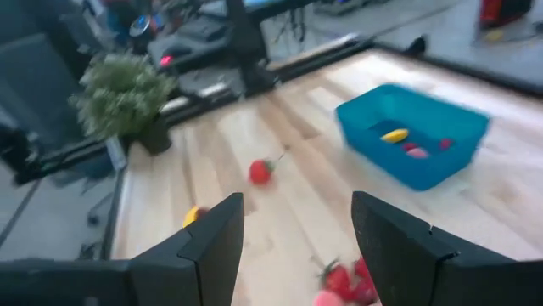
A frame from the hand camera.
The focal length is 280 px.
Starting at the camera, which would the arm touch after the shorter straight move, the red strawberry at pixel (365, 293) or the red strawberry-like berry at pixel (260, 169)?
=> the red strawberry
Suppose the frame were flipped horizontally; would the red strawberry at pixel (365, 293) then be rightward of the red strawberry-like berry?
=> no
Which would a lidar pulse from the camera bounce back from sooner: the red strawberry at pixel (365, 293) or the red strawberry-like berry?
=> the red strawberry
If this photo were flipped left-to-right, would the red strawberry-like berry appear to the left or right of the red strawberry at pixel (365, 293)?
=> right
